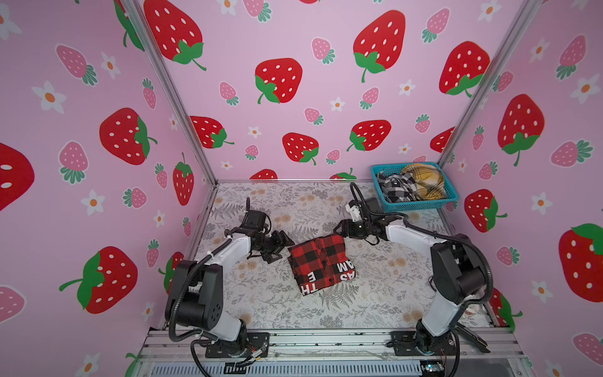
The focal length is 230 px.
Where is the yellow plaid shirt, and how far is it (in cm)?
(430, 181), 108.6 cm
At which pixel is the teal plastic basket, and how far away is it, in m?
(425, 185), 1.100 m
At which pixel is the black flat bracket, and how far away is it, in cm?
(481, 344), 73.9 cm
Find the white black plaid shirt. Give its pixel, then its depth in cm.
(403, 183), 110.1 cm
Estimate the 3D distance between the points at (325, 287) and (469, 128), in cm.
90.5
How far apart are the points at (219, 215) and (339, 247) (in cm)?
59.3
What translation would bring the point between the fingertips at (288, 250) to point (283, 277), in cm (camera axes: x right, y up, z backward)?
-2.2, -11.1, -0.8
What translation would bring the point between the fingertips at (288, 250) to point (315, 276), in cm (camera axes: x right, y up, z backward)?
10.6, -8.7, 4.8
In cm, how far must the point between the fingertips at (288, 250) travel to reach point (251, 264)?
17.4
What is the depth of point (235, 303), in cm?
84.2
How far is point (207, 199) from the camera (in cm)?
121.9
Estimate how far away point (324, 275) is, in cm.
85.0
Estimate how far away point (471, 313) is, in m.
0.802
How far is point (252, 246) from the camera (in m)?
0.664
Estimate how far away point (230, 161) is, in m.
1.177
